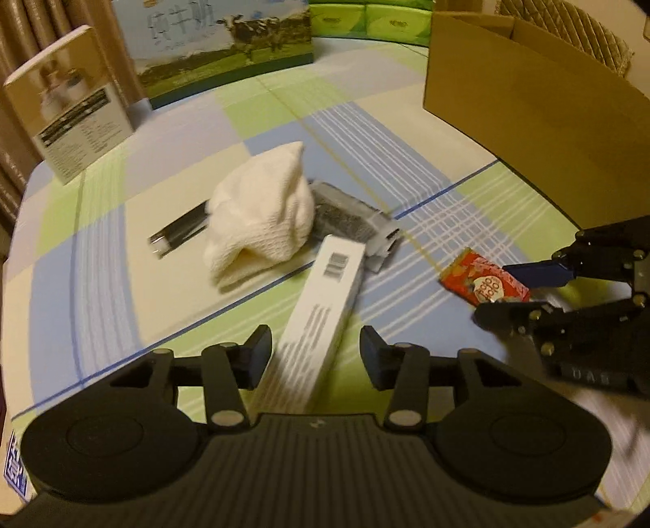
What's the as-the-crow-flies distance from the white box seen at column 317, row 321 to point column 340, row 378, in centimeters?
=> 4.8 cm
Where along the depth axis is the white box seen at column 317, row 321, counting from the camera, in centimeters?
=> 15.7 cm
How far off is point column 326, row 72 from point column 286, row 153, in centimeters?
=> 28.5 cm
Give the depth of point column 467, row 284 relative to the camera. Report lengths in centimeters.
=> 19.1 cm
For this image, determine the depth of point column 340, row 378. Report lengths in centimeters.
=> 17.6 cm
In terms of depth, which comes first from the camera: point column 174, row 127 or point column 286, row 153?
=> point column 286, row 153
